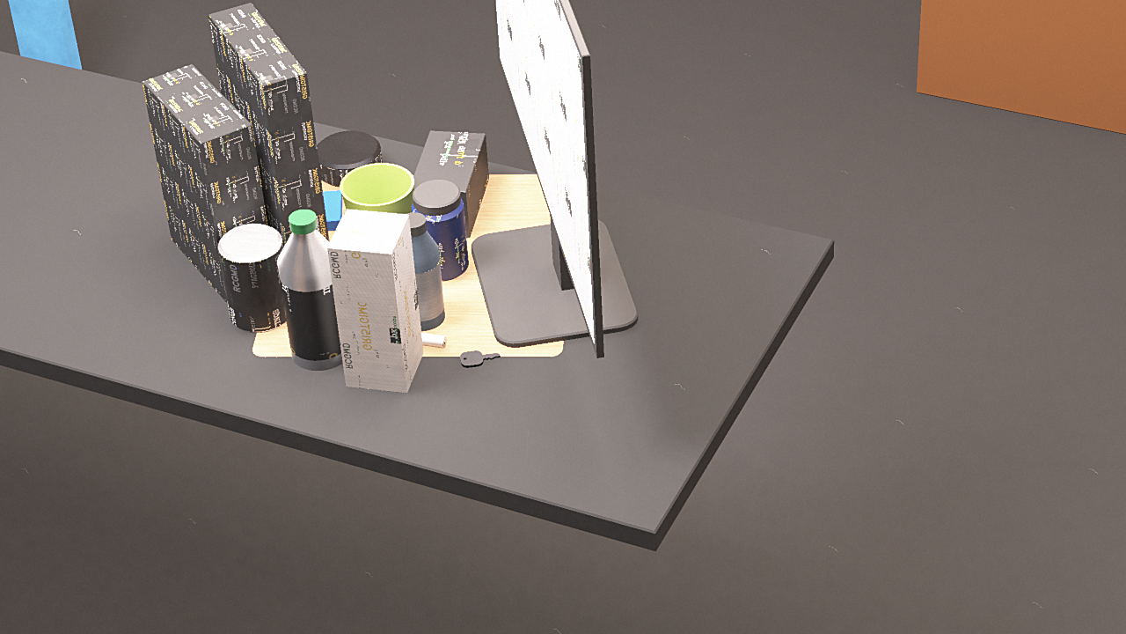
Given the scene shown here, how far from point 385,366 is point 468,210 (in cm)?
30.3

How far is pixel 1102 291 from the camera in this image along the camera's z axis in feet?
13.136

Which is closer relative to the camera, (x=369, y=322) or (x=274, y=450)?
(x=369, y=322)

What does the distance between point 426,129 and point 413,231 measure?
1834mm

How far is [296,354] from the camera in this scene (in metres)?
2.704

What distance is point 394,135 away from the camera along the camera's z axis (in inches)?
176.36

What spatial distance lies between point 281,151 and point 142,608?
107.0 centimetres

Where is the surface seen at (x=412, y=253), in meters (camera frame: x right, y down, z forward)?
(-0.168, -0.071, 2.629)

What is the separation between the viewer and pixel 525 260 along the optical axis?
2.836m

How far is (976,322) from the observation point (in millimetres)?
3953

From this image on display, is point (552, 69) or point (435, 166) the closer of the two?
point (552, 69)

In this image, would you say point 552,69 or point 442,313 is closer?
point 552,69

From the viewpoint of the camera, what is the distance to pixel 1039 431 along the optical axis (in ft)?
12.237

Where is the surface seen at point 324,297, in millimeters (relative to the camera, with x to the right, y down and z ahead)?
(-268, -22, 2645)

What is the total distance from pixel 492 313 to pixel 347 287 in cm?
23.1

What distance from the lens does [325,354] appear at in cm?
269.2

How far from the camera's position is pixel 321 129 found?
3.099m
